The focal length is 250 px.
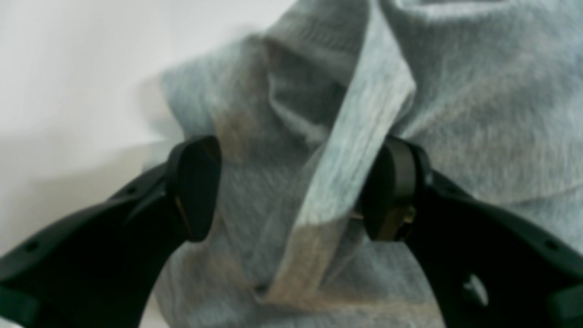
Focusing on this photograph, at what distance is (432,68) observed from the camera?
3.97 inches

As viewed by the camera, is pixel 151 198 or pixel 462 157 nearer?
pixel 151 198

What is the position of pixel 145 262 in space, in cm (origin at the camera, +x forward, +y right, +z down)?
(7.0, -4.3, 2.7)

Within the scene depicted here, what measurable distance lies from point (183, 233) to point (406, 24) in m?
0.115

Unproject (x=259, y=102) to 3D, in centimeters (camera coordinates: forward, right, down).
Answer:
(11.3, -1.7, -2.9)

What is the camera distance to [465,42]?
9.8cm

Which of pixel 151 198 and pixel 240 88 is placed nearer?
pixel 151 198

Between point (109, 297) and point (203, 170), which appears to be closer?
point (109, 297)

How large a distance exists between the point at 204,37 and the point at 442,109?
0.116 meters

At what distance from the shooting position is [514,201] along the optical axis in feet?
0.339

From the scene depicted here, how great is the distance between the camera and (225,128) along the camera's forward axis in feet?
0.373

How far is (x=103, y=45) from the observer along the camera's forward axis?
0.129 m

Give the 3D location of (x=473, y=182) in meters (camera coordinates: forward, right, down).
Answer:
(0.105, 0.075, 0.007)

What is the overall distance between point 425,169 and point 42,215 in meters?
0.224

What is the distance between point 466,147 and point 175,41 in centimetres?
14.5

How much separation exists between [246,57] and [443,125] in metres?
0.090

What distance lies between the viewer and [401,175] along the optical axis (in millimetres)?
71

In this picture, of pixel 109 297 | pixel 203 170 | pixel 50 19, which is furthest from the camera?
pixel 50 19

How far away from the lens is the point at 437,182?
7.2cm

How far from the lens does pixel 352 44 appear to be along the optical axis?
0.328 ft

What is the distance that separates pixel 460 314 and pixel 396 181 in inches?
1.54

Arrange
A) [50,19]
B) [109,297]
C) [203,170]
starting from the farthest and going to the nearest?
[50,19] > [203,170] > [109,297]

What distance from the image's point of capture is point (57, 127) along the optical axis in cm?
14.3
